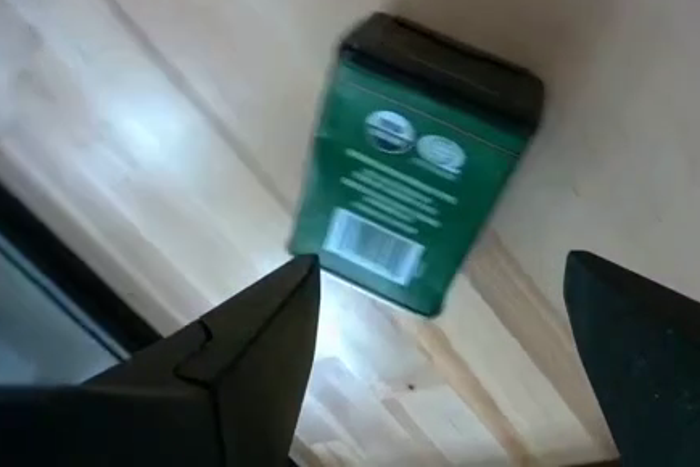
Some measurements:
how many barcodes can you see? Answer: There is one barcode visible.
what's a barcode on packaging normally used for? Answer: It's scanned to identify the product, for example at a checkout.
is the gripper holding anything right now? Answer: No, the gripper is open and isn't holding anything.
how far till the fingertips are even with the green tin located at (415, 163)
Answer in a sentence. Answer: In the pointing direction, the distance still to close between the jaws and the green tin located at (415, 163) is 0.043 metres.
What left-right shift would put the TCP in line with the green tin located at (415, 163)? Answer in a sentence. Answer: Measured left/right from the fingertips, the green tin located at (415, 163) sits 0.005 metres left.
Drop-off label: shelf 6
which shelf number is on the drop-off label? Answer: The label says shelf 6.
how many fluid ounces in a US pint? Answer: 16 fluid ounces
